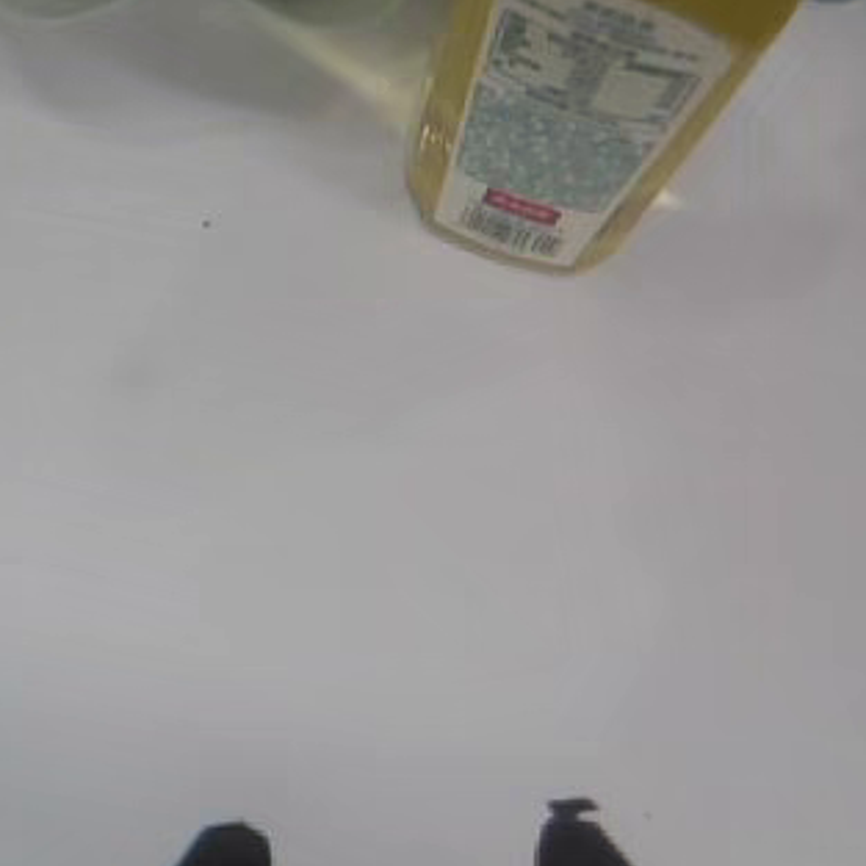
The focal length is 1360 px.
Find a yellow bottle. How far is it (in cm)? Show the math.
Pixel: (587, 62)
Opposite edges: (446, 35), (714, 118)
Size in the image = sqrt((714 - 446)^2 + (118 - 35)^2) = 281 px
Real size ≈ 5.4 cm
Distance from the camera = focal length * real size / size in the image = 1360 * 5.4 / 281 = 26.1 cm
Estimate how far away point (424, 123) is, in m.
0.313
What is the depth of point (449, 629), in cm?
33.8
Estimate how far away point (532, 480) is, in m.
0.345
